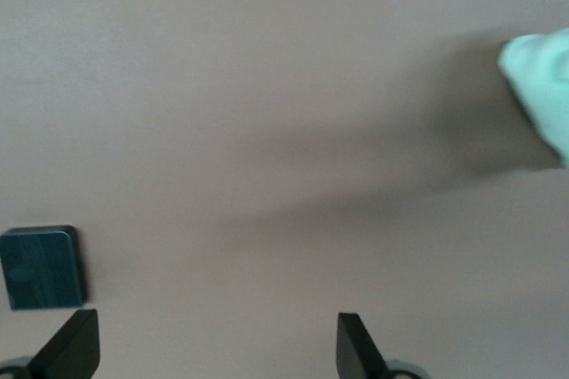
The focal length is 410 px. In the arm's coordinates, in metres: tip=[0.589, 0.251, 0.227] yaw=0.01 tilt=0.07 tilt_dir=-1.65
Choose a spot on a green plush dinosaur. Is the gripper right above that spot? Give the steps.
Green plush dinosaur: pixel (541, 65)
Spot straight below the gripper: (236, 191)
Gap right in the picture ≈ 0.239 m
Gap up in the picture ≈ 0.113 m
Picture right, in the arm's axes = (cos(yaw), sin(yaw)) = (cos(0.01), sin(0.01)) = (1.000, 0.010)
Picture up, in the arm's axes = (-sin(yaw), cos(yaw)) = (-0.010, 1.000)
Move = gap right × picture right + gap up × picture up = 0.239 × (1.000, 0.010) + 0.113 × (-0.010, 1.000) = (0.238, 0.115) m
Goal = tip + move = (0.589, 0.251) + (0.238, 0.115) = (0.827, 0.366) m
Length of the move = √(0.238² + 0.115²) = 0.264 m
Lined up (within 0.02 m)? 0.264 ≥ 0.02, so no
